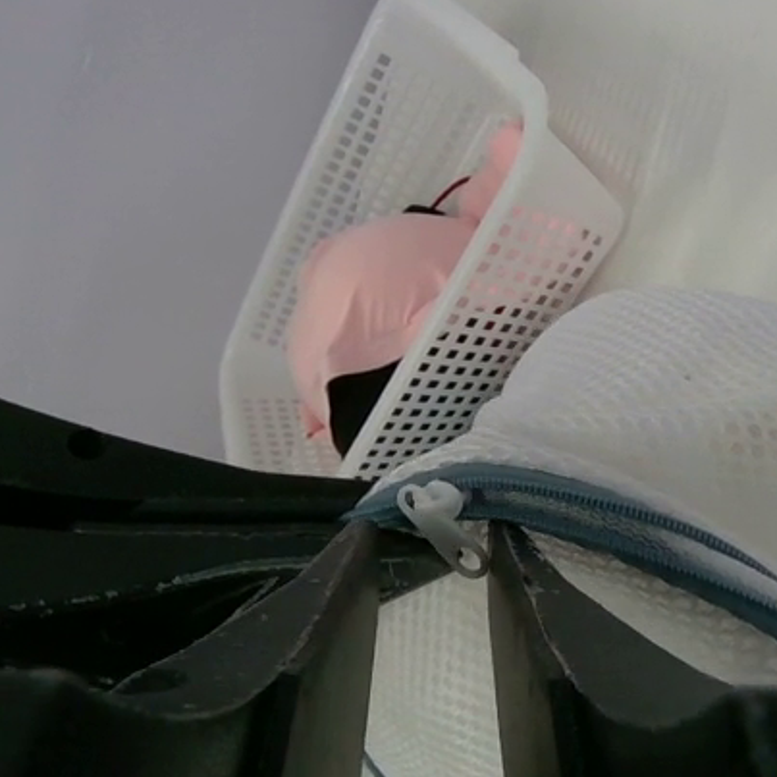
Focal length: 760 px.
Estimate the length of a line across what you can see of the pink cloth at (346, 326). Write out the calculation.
Actual size ≈ 15.0 cm
Opposite edges: (302, 408), (408, 215)
Apparent size = √((408 − 302)² + (408 − 215)²) = 220 px
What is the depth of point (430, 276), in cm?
45.3
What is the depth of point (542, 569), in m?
0.11
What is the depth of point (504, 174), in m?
0.50
